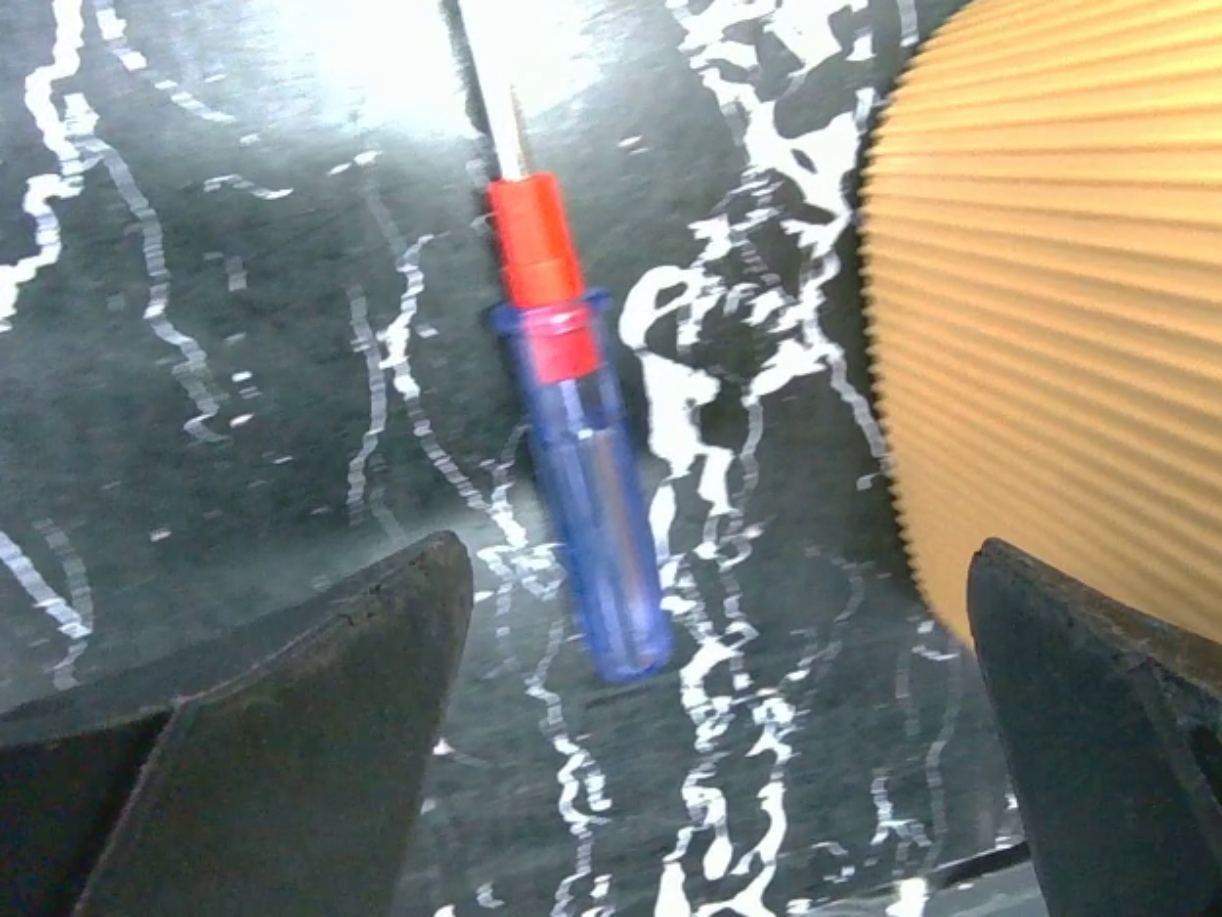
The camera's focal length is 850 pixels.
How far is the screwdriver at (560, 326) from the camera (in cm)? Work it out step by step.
True span ≈ 2.1 cm
Edge pixels: (505, 337), (603, 318)
Apparent span = √((603 − 505)² + (337 − 318)²) = 100 px
Depth = focal length × true span ÷ apparent span = 850 × 2.1 ÷ 100 = 17.9 cm
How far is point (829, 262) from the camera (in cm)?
21.2
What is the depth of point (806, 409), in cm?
22.3
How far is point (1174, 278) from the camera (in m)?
0.133
